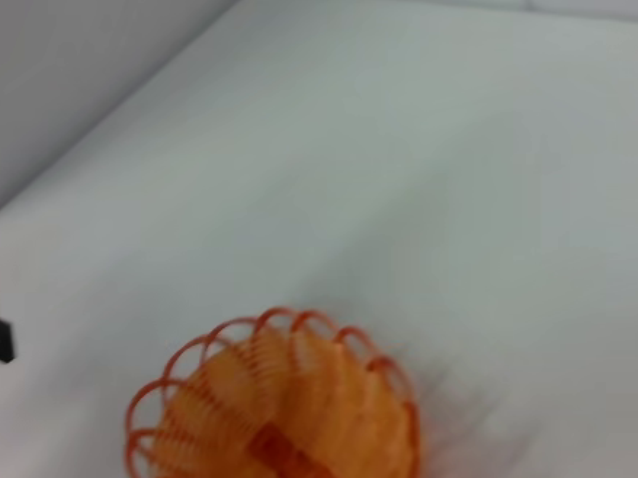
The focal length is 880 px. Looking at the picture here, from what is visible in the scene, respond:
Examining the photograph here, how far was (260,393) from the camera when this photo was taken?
1.477 ft

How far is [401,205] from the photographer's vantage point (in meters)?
0.52

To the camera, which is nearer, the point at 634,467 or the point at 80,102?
the point at 634,467

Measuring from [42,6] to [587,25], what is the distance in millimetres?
492

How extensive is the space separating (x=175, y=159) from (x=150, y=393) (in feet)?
0.84

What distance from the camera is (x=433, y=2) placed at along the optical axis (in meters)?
0.68

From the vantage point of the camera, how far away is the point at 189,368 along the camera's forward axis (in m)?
0.52

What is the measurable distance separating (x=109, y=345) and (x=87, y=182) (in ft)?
0.78

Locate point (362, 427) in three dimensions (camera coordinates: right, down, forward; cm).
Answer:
(2.0, 8.7, 40.6)

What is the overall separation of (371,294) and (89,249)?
0.30m

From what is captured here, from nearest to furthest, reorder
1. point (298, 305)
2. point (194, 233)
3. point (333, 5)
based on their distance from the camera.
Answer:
1. point (298, 305)
2. point (194, 233)
3. point (333, 5)

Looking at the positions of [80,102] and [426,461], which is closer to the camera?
[426,461]

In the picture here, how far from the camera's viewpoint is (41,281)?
2.286 ft

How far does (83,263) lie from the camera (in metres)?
0.68

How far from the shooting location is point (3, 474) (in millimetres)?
545

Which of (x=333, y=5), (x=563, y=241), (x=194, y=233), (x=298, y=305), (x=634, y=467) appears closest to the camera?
(x=634, y=467)

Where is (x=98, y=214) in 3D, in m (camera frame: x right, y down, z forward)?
(-0.180, -0.020, 0.724)

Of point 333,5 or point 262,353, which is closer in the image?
point 262,353

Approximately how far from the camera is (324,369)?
0.43 meters

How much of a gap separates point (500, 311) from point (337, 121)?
250 millimetres

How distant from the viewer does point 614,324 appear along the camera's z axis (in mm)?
386

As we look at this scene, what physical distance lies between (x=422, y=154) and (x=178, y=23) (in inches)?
16.47

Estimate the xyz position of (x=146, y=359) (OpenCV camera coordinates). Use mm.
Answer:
(-107, 75, 551)
